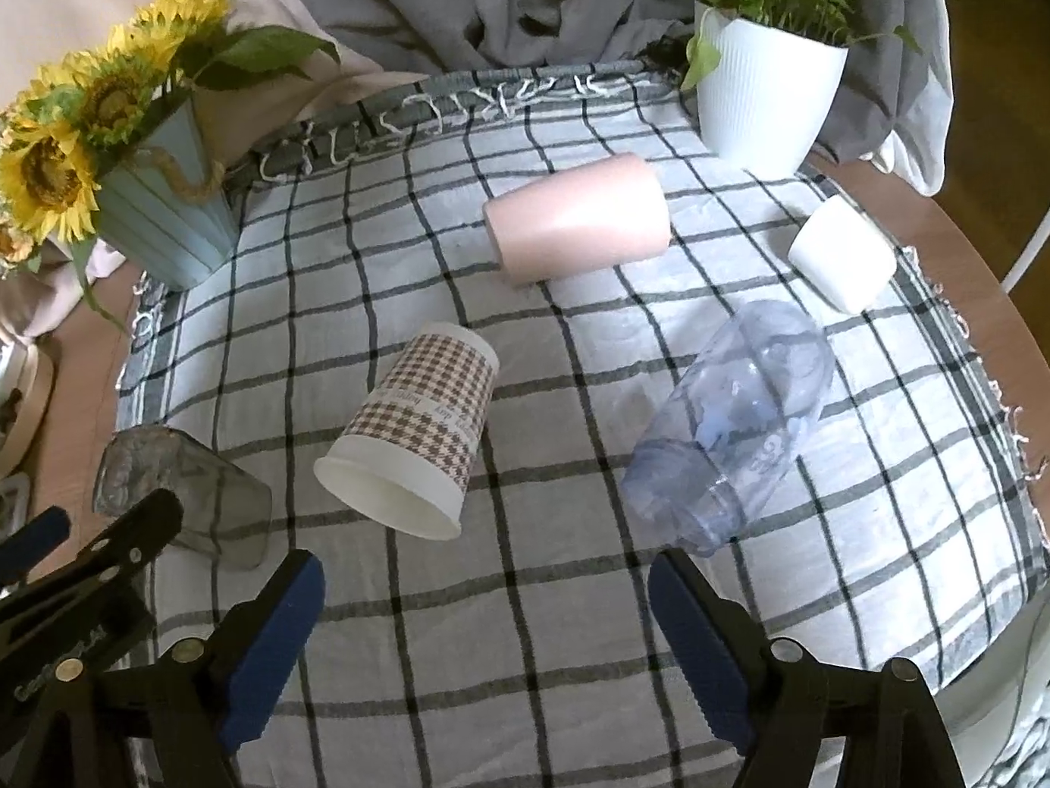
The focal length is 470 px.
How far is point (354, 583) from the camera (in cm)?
22.9
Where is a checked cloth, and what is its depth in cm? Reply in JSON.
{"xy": [484, 704], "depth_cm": 19.3}
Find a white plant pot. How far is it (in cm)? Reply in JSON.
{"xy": [766, 99], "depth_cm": 25.5}
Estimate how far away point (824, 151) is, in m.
0.34
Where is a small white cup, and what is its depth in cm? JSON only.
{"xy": [838, 249], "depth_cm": 22.2}
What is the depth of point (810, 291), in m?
0.27
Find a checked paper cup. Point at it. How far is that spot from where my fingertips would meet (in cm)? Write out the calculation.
Where the fingertips would meet: at (489, 556), depth ~ 12.9 cm
Checked paper cup: at (400, 462), depth ~ 18.4 cm
Ahead = object depth - fingertip depth = 18.4 - 12.9 = 5.5 cm
Right of the fingertips ~ -3.5 cm
Down from the fingertips ~ -2.3 cm
Straight-line distance = sqrt(ahead**2 + right**2 + down**2) = sqrt(5.5**2 + (-3.5)**2 + (-2.3)**2) = 6.9 cm
